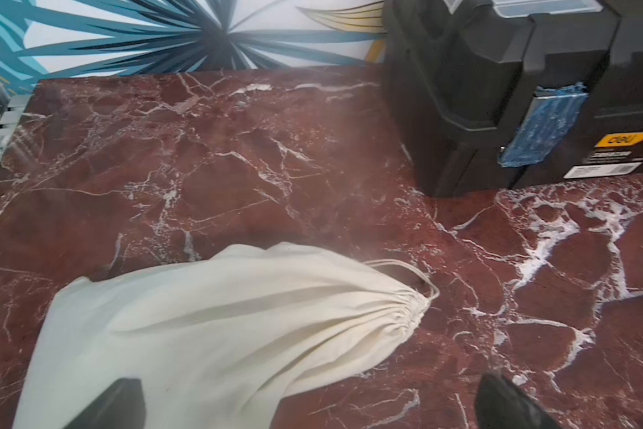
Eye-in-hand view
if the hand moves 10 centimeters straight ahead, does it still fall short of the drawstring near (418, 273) Yes
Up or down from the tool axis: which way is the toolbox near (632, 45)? up
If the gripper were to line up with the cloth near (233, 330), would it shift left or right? left
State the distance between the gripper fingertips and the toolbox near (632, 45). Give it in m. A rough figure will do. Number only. 0.33
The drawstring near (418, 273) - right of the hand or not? Yes
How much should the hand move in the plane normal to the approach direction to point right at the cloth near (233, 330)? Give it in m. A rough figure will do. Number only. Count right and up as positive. -0.04, -0.08
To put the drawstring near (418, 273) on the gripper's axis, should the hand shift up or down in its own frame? down
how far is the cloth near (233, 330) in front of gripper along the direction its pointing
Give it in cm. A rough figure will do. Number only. 9
